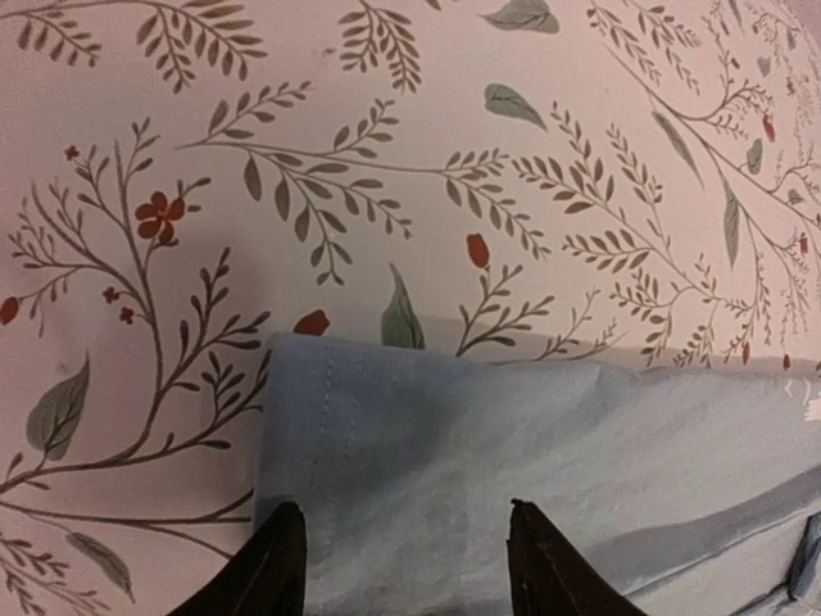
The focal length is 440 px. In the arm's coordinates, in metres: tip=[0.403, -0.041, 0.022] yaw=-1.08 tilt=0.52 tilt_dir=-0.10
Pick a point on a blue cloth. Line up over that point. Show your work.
Blue cloth: pixel (680, 478)
Going straight down, the gripper lands at: (386, 491)
Offset right in the picture ~ 0.127 m
Offset up in the picture ~ -0.024 m (as if seen from straight overhead; perspective puts the point's pixel above the landing spot)
Picture right, in the arm's axes = (cos(yaw), sin(yaw)) = (cos(-1.08), sin(-1.08)) = (0.471, -0.882)
Picture up, in the arm's axes = (-sin(yaw), cos(yaw)) = (0.882, 0.471)
Move = offset right * picture right + offset up * picture up = 0.127 * (0.471, -0.882) + (-0.024) * (0.882, 0.471) = (0.039, -0.123) m
New position = tip + move = (0.403, -0.041) + (0.039, -0.123) = (0.442, -0.164) m
Length of the move = sqrt(0.039**2 + (-0.123)**2) = 0.129 m
Lined up before moving (within 0.02 m)? 0.129 >= 0.02, so no
